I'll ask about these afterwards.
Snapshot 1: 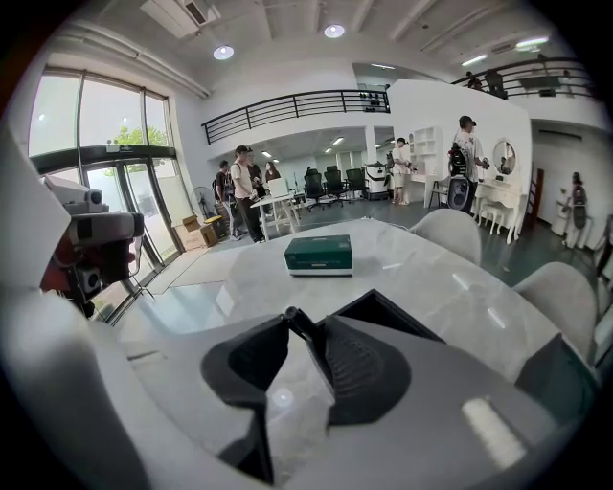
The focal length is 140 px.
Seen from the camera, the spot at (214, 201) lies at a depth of 3.99 m.
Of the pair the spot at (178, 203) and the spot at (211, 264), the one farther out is the spot at (178, 203).
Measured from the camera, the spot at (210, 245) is 3.22 m away.
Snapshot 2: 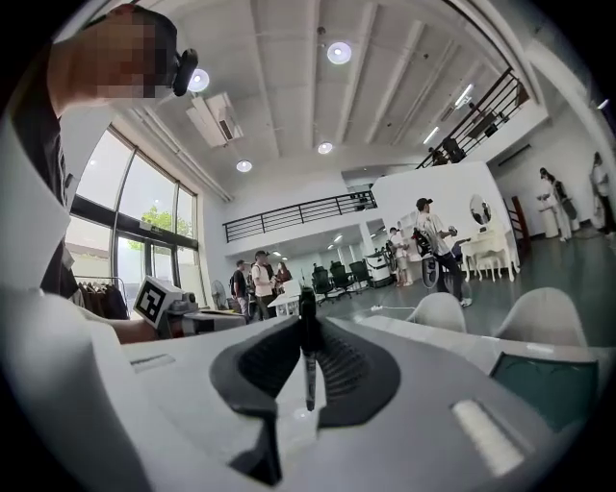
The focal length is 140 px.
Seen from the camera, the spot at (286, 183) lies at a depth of 5.84 m.
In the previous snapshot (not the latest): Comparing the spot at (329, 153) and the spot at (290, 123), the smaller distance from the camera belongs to the spot at (290, 123).
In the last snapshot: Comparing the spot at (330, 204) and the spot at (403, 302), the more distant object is the spot at (330, 204).
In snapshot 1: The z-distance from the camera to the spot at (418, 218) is 2.50 m.
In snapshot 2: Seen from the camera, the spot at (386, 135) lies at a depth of 5.66 m.
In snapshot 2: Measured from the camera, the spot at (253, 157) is 5.52 m away.
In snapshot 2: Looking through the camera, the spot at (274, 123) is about 4.37 m away.
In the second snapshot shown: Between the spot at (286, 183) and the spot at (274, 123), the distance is 2.44 m.
